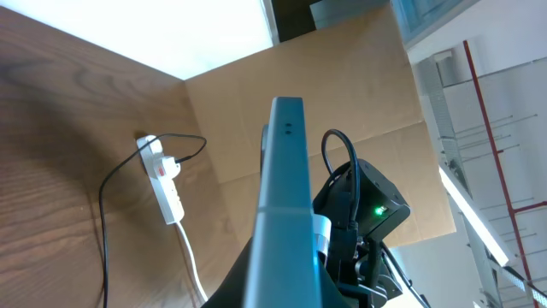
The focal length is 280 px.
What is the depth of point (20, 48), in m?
0.398
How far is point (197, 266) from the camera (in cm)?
71.7
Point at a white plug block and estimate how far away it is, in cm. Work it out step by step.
Pixel: (162, 167)
Edges: (153, 142), (181, 217)
Span in pixels = sqrt((181 - 153)^2 + (217 - 142)^2) = 80 px
Physical span ≈ 18.7 cm
Depth = focal length * physical span / span in pixels = 280 * 18.7 / 80 = 65.5 cm
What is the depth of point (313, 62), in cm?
96.8
